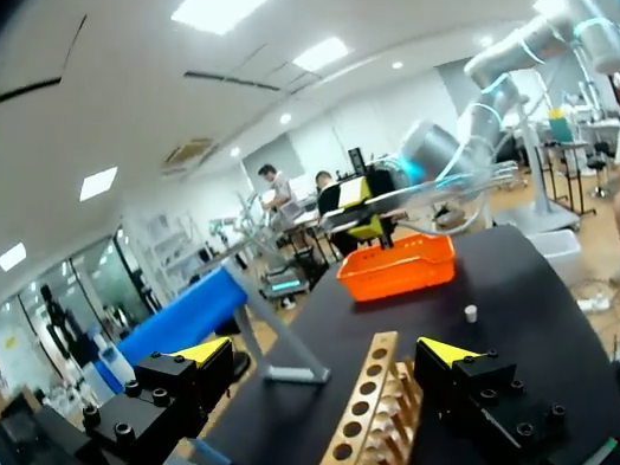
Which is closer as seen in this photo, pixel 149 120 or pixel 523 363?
pixel 523 363

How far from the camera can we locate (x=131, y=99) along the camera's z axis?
5.571ft

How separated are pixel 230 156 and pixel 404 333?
19.273 ft

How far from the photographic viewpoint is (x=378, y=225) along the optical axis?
24.4cm

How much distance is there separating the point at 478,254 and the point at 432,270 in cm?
16.9

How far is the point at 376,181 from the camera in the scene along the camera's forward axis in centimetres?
31.3

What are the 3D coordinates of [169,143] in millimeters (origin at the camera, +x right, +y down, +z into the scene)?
(-2113, -1364, 3203)

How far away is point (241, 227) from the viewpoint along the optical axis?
9.532 feet

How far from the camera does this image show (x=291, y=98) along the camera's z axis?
3752 millimetres

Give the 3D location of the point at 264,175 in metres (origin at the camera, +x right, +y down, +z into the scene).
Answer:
(-0.588, -0.736, 3.160)

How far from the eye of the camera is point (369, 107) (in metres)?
4.786

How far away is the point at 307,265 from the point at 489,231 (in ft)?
7.990

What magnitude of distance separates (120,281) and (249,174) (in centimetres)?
427.5

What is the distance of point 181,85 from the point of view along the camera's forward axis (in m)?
2.025

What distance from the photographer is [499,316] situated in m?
0.332

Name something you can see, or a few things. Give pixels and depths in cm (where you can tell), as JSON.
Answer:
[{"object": "rack", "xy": [375, 428]}, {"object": "tray", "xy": [399, 266], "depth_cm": 54.3}]

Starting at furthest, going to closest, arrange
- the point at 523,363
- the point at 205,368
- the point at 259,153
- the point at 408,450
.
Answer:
the point at 259,153 > the point at 523,363 > the point at 408,450 > the point at 205,368

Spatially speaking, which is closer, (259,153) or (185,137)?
(185,137)
